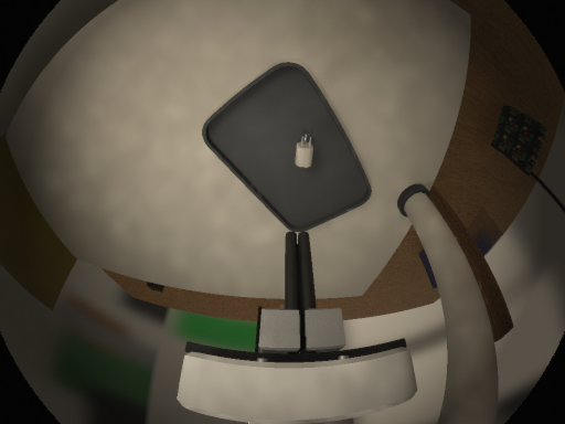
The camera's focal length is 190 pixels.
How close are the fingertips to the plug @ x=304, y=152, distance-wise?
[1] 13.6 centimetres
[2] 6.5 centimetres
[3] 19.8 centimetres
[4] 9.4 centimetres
[3]
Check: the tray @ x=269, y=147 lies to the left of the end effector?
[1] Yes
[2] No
[1]
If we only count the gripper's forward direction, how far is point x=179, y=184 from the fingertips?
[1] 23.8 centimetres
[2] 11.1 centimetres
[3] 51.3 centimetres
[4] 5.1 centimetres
[1]
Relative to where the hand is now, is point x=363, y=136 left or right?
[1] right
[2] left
[1]
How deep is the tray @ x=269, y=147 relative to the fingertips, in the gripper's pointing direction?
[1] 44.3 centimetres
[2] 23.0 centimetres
[2]
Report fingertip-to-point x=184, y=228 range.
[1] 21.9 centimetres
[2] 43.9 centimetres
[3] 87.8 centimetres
[2]
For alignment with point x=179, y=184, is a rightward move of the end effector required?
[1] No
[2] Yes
[1]
